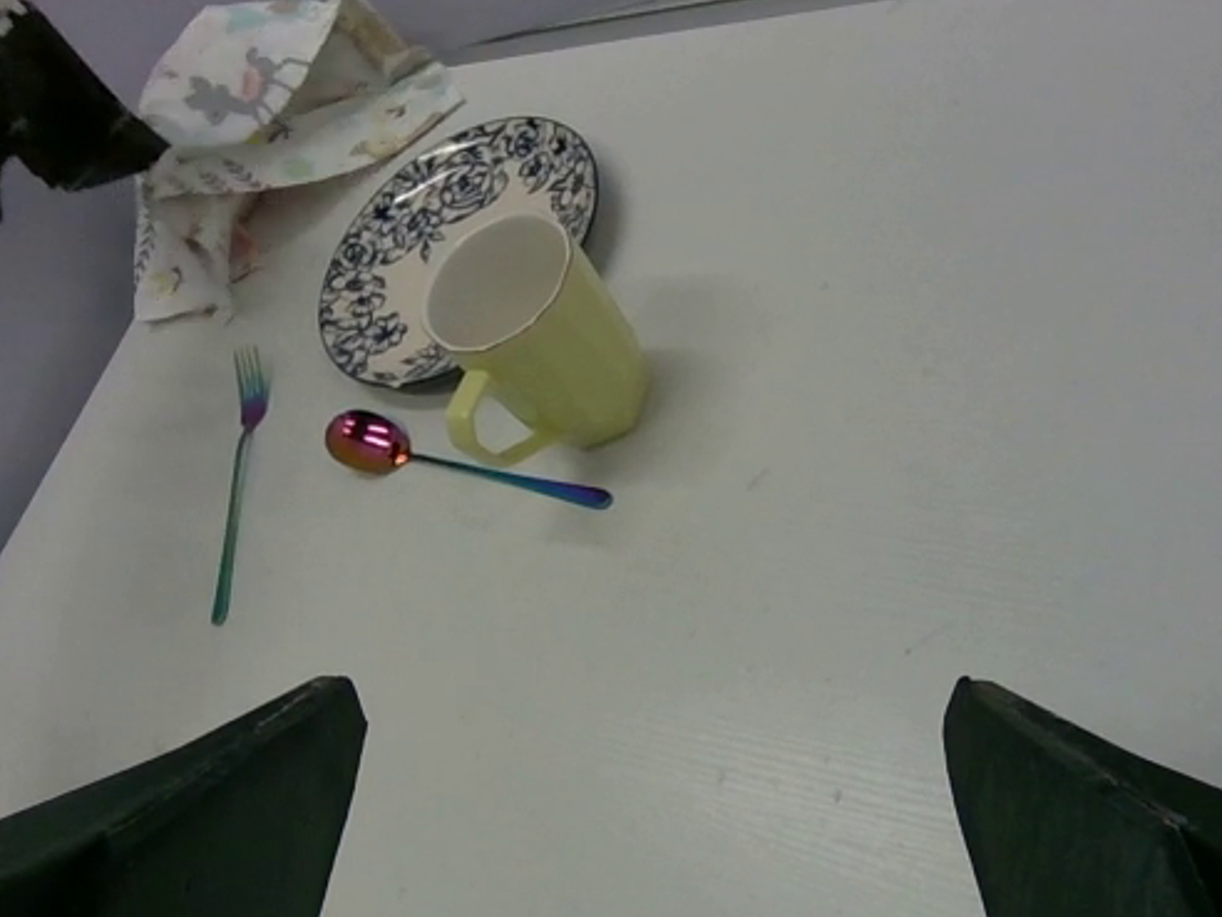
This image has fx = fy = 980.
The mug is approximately 9.2 cm in width.
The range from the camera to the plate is 68.0 cm.
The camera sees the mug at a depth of 44.4 cm.
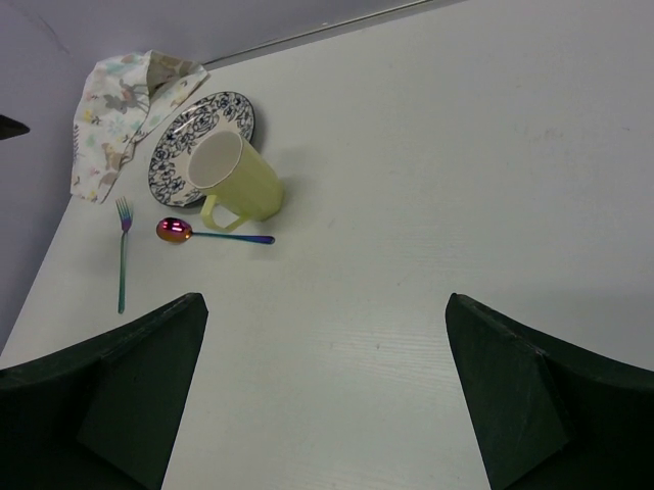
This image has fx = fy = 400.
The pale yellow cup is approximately 9.2 cm in width.
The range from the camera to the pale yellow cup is 45.9 cm.
